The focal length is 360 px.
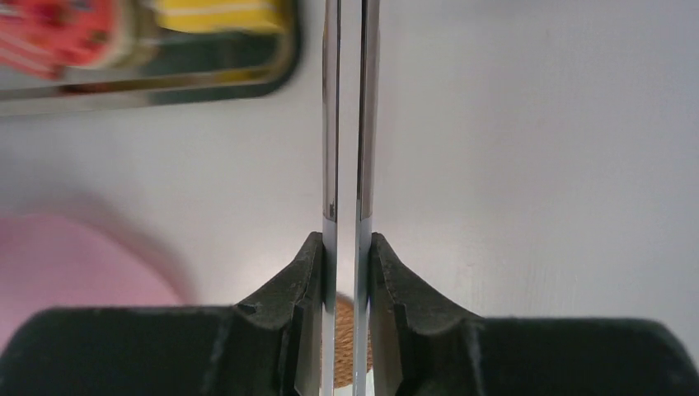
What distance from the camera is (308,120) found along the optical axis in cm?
25.1

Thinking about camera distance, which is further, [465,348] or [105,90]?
[105,90]

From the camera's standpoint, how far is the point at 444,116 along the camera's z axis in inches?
9.38

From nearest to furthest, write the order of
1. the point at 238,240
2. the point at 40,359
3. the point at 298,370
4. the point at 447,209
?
the point at 40,359, the point at 298,370, the point at 447,209, the point at 238,240

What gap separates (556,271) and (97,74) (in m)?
0.369

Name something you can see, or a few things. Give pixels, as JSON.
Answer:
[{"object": "lighter coaster", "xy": [345, 331]}]

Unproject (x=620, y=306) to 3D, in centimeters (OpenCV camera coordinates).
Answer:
(20.2, 8.2, 26.5)

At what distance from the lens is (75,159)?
287mm

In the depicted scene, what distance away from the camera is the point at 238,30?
0.235 m

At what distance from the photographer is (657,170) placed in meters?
0.231

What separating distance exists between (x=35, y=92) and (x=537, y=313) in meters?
0.424

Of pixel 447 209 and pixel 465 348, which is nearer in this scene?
pixel 465 348

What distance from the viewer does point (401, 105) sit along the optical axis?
0.239m

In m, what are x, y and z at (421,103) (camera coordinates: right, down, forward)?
(0.046, -0.063, 0.237)

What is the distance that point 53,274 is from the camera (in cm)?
32.0

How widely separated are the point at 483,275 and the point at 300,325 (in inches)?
9.58

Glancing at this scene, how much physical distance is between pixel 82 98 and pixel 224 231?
0.146 metres

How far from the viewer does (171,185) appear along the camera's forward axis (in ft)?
0.926
